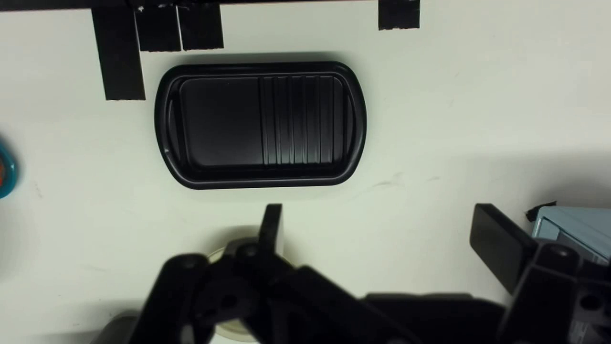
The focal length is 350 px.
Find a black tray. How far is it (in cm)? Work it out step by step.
Pixel: (261, 123)
Edges: (155, 128), (365, 123)
Size in the image = sqrt((365 - 155)^2 + (128 - 123)^2) = 210 px
True size: about 25.5 cm
Distance from the camera = focal length * true size / size in the image = 350 * 25.5 / 210 = 42.5 cm
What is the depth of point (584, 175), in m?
0.480
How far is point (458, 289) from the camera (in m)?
0.538
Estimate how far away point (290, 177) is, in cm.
45.1
